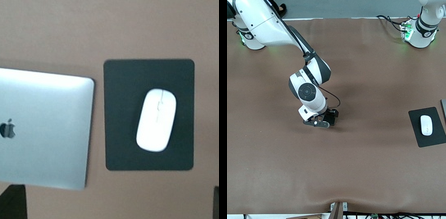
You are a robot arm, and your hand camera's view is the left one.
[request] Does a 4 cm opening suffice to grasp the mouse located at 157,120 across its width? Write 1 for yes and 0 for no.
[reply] 0
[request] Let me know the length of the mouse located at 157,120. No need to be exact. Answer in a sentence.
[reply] It's about 11 cm long.
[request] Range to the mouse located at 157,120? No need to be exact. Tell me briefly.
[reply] 56 cm or so.
